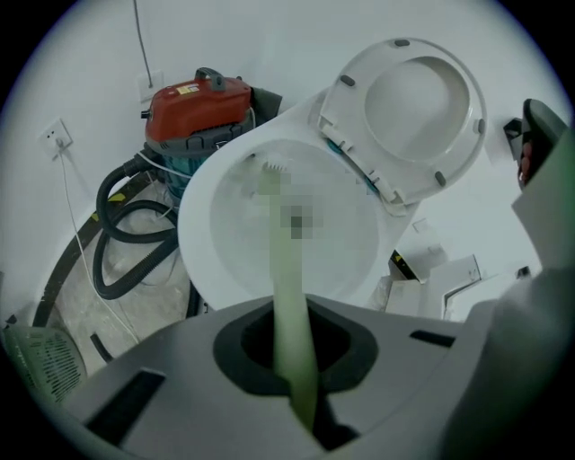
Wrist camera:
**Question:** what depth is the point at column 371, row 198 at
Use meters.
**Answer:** 0.310 metres

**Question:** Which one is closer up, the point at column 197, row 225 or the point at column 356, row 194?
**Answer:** the point at column 197, row 225

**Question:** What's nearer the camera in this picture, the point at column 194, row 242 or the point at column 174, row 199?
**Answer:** the point at column 194, row 242

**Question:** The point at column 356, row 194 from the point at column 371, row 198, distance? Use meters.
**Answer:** 0.040 metres

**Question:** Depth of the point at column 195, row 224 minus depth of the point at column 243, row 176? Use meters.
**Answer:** -0.133 metres

